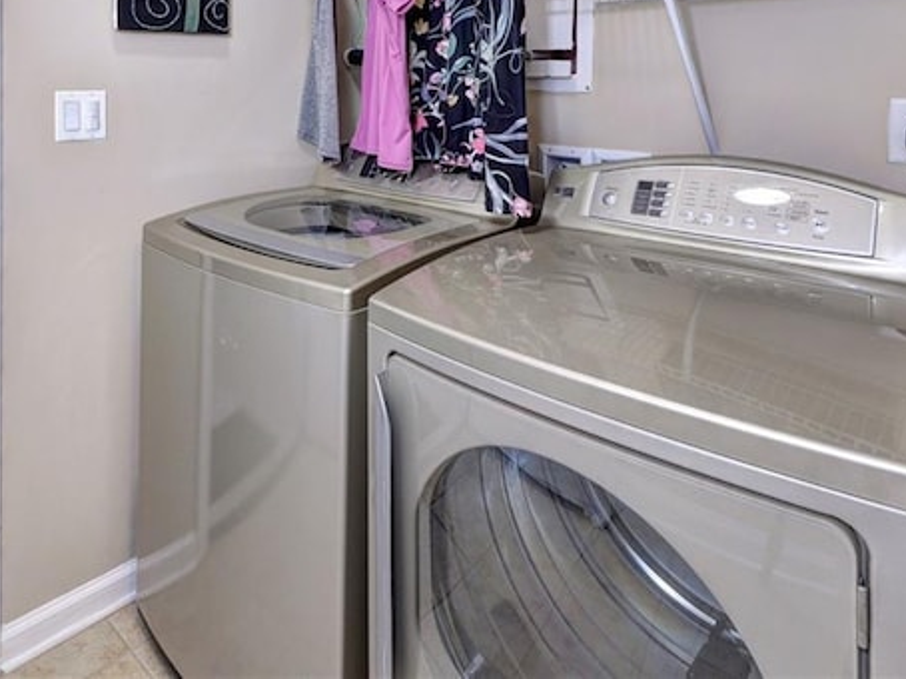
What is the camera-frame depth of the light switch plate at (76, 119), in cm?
167.7
